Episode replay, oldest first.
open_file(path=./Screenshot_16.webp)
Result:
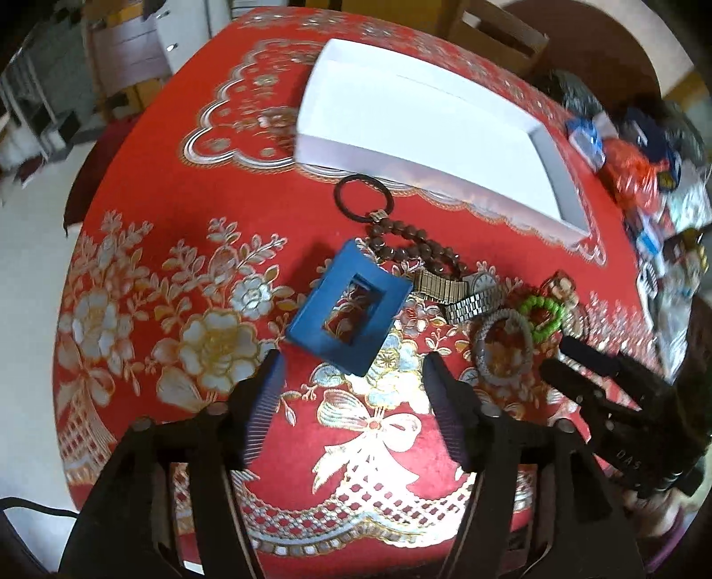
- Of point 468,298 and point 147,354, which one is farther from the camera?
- Point 468,298
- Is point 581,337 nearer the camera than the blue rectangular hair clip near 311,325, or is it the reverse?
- The blue rectangular hair clip near 311,325
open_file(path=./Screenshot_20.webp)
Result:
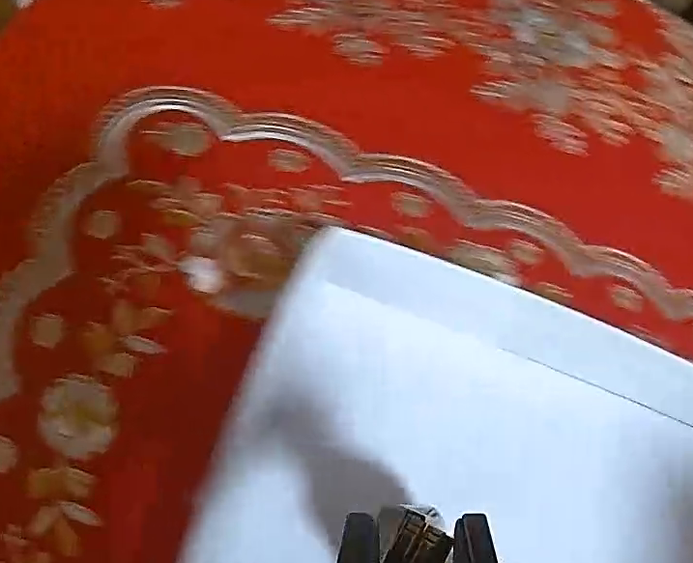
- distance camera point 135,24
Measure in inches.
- 10.1 in
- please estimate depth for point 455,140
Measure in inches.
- 10.1 in
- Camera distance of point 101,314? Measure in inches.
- 7.7 in
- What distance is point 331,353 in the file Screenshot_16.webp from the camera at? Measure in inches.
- 5.6 in
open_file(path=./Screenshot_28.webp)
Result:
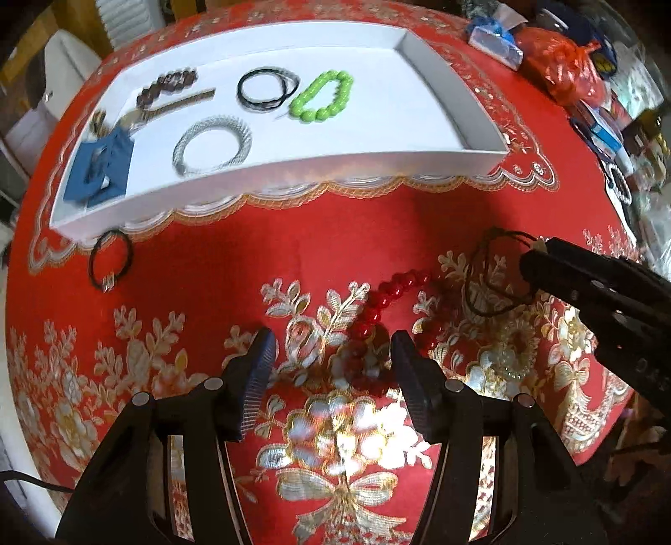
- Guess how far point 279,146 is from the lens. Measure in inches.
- 6.1 in
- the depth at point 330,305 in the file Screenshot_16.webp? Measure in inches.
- 5.7 in
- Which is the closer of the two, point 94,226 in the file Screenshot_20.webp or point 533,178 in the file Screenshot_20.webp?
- Point 94,226 in the file Screenshot_20.webp
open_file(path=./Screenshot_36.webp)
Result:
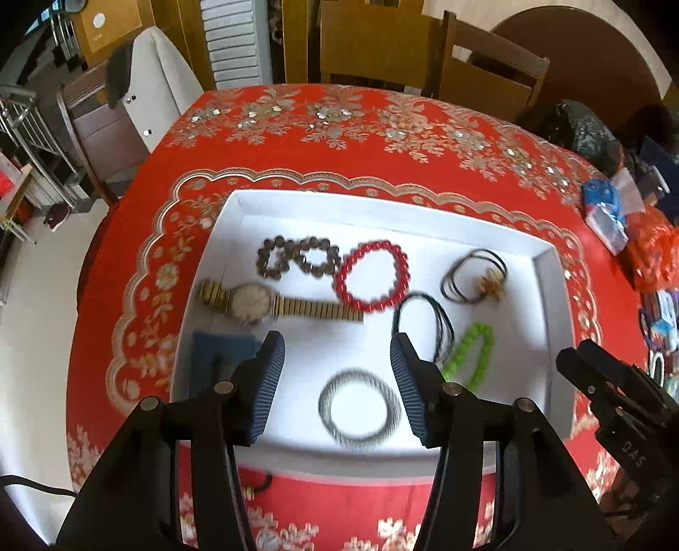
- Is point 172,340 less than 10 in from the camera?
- Yes
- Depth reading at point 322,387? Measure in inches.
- 7.1 in
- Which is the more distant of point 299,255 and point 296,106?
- Point 296,106
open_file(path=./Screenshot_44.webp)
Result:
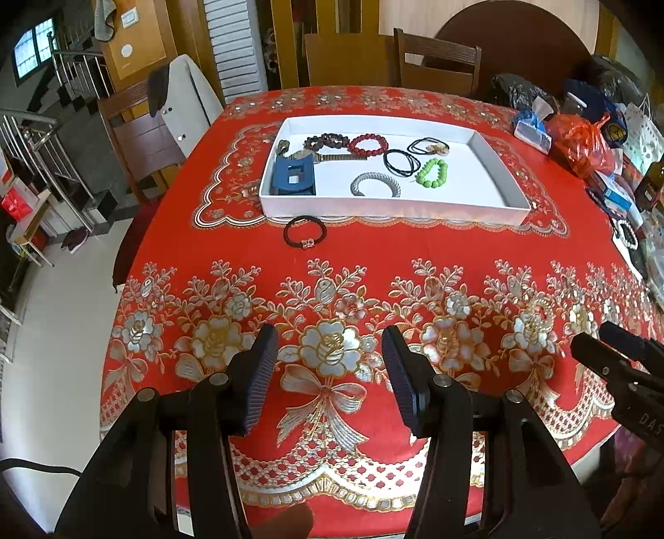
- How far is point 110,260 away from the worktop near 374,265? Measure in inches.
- 71.9 in
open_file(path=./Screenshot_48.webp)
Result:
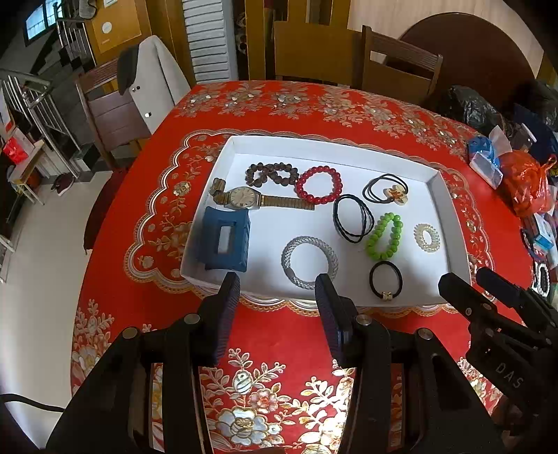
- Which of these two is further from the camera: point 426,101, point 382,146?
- Point 426,101
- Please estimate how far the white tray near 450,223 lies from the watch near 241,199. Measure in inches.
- 11.7 in
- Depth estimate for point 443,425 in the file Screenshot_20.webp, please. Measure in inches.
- 7.7 in
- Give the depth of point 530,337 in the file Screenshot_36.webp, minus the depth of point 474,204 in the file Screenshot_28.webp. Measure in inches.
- 1.6 in
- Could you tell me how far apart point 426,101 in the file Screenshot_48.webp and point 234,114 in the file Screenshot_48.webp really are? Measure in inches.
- 35.4 in
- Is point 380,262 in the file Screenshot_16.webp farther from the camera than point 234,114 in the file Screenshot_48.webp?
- No
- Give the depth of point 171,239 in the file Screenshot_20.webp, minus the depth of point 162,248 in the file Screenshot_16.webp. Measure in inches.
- 2.2 in
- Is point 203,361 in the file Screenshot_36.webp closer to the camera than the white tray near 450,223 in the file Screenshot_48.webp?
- Yes
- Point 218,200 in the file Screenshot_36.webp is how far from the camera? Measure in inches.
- 9.7 in
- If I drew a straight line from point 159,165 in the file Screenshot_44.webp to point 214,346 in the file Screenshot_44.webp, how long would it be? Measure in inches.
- 36.2 in
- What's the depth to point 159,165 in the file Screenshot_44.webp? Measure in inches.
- 30.2 in
